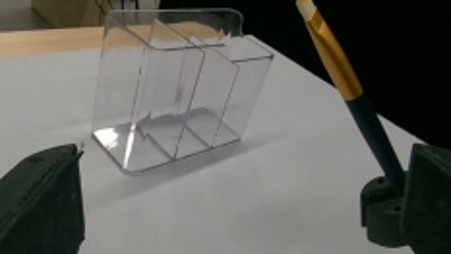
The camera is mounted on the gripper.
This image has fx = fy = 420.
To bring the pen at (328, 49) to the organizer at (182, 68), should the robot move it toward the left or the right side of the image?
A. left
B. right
A
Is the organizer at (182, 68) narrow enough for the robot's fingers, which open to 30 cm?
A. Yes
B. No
A
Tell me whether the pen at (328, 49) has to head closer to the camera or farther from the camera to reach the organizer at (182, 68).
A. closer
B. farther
B
